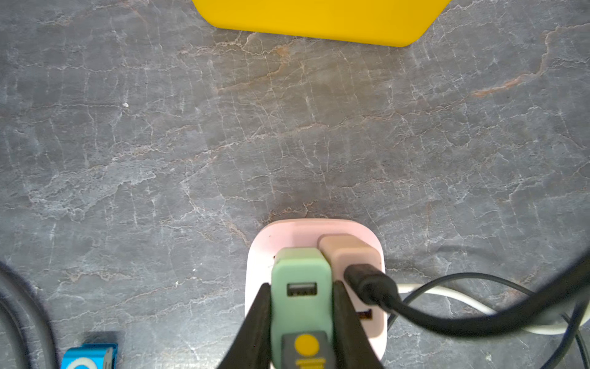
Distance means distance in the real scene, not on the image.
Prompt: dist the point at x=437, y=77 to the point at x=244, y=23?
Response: 18.1 cm

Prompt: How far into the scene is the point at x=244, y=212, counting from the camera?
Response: 17.3 cm

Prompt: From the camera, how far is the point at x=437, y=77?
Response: 19.5 cm

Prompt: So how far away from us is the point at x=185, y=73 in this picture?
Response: 18.4 cm

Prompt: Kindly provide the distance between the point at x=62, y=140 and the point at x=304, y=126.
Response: 20.2 cm

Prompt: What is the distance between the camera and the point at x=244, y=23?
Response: 17.8 cm

